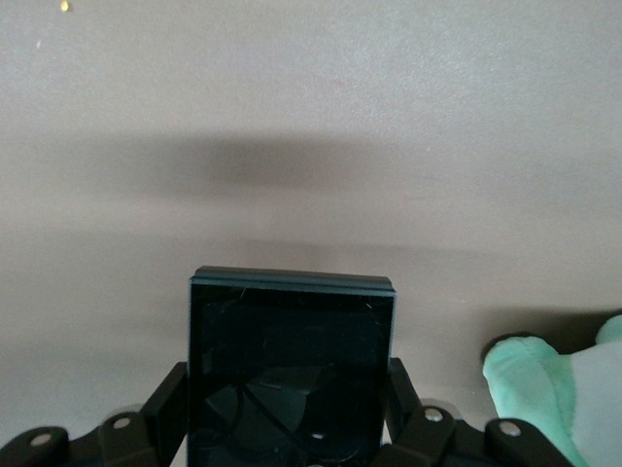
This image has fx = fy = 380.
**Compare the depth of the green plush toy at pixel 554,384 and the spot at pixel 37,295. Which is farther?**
the spot at pixel 37,295

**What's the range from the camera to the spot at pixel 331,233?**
around 20.2 cm

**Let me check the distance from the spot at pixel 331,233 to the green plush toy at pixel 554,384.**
around 12.7 cm

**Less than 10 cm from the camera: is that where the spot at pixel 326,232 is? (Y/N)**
N

